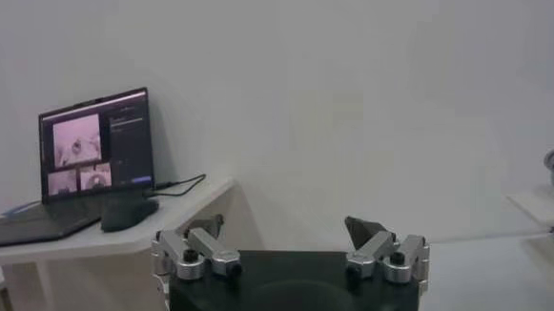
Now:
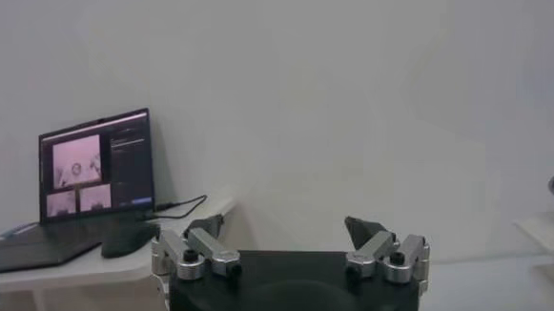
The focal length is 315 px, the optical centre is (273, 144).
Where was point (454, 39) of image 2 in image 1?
[456, 16]
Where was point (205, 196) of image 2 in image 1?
[204, 175]
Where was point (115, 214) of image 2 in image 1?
[115, 192]
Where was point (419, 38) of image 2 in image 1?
[420, 15]
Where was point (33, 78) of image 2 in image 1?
[31, 57]
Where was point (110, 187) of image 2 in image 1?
[109, 166]
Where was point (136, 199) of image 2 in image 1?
[136, 178]
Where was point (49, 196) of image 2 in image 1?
[50, 175]
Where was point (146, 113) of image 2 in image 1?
[144, 92]
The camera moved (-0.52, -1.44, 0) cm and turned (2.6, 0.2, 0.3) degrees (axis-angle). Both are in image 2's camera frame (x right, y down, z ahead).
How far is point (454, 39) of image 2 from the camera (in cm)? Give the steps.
Same point in image 1: (456, 16)
Lens distortion: small
Without the rotation = (456, 16) rotated by (-2.6, -0.2, -0.3) degrees = (451, 32)
Parallax in y = 32 - 39 = -7 px, too small to triangulate
Depth by eye ≈ 61.0 cm
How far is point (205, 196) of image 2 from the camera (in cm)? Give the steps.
Same point in image 1: (204, 175)
Lens distortion: small
Without the rotation = (204, 175) rotated by (-2.6, -0.2, -0.3) degrees = (203, 190)
Parallax in y = 190 - 196 = -6 px, too small to triangulate
Depth by eye ≈ 76.9 cm
